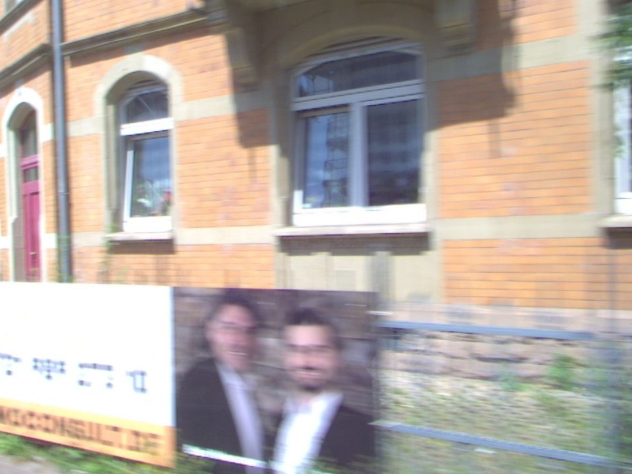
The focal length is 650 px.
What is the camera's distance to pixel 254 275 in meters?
7.61

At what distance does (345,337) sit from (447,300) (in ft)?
11.8

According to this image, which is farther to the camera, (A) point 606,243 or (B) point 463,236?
(B) point 463,236

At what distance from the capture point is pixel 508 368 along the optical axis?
6010 mm

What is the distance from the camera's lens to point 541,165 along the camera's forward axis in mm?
6098

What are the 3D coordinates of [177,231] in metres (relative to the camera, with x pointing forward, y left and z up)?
(8.12, 1.74, 0.07)

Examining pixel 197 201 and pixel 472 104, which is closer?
pixel 472 104

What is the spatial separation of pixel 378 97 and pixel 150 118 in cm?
351

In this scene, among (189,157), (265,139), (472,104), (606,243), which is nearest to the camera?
(606,243)

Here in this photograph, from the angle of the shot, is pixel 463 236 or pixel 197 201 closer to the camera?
pixel 463 236

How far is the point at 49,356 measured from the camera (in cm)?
411

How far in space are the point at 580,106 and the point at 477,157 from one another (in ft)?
3.13

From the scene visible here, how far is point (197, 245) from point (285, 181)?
4.64 feet

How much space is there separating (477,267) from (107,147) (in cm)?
514

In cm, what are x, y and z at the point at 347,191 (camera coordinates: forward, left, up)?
(753, -34, 50)

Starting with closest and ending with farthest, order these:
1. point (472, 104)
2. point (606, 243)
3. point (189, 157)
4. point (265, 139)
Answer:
point (606, 243) → point (472, 104) → point (265, 139) → point (189, 157)

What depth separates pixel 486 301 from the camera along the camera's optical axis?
6.35 meters

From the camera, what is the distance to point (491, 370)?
6244 millimetres

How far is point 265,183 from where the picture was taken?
7.51 metres

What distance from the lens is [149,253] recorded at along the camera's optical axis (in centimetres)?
834

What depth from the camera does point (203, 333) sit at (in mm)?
3543

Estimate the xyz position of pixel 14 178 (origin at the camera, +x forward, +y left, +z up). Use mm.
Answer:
(10485, 5003, 943)

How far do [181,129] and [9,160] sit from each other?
163 inches
